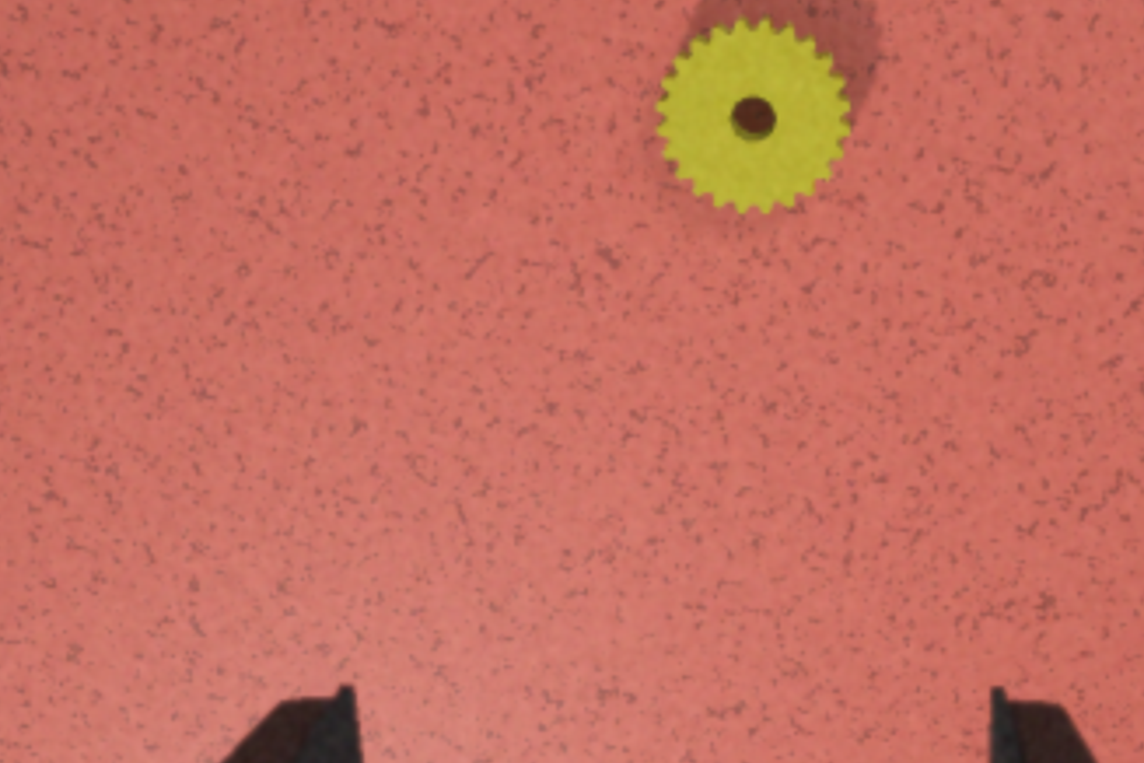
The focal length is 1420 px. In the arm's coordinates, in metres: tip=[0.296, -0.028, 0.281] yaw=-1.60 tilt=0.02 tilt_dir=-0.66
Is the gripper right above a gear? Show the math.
Gear: pixel (725, 141)
Going straight down, the gripper lands at: (773, 108)
Gap right in the picture ≈ -0.010 m
Gap up in the picture ≈ -0.005 m
Picture right, in the arm's axes = (cos(yaw), sin(yaw)) = (cos(-1.60), sin(-1.60)) = (-0.029, -1.000)
Picture up, in the arm's axes = (-sin(yaw), cos(yaw)) = (1.000, -0.029)
Move = gap right × picture right + gap up × picture up = -0.010 × (-0.029, -1.000) + (-0.005) × (1.000, -0.029) = (-0.005, 0.010) m
Goal = tip + move = (0.296, -0.028) + (-0.005, 0.010) = (0.291, -0.018) m
Distance to move = √((-0.005)² + 0.010²) = 0.011 m
Lined up (within 0.02 m)? 0.011 < 0.02, so yes
